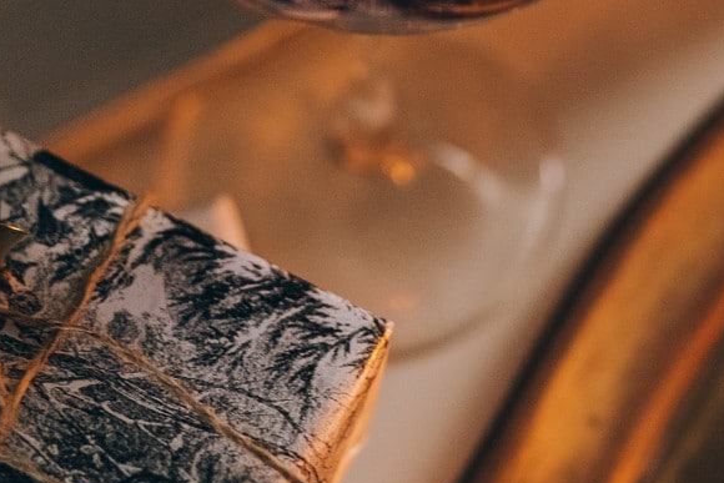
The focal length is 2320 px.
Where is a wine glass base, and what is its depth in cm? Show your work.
Location: (377, 171)
Edges: (172, 111), (551, 224)
Size in the image = √((551 − 172)² + (224 − 111)²) = 395 px
Actual size ≈ 6.9 cm
Distance from the camera = focal length × actual size / size in the image = 2320 × 6.9 / 395 = 40.5 cm
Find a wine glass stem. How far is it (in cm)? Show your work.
Location: (371, 126)
Edges: (355, 39), (391, 182)
Size in the image = √((391 − 355)² + (182 − 39)²) = 147 px
Actual size ≈ 2.6 cm
Distance from the camera = focal length × actual size / size in the image = 2320 × 2.6 / 147 = 41.0 cm
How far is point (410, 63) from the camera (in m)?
0.43
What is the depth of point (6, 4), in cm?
39.3
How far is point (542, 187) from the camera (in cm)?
39.9
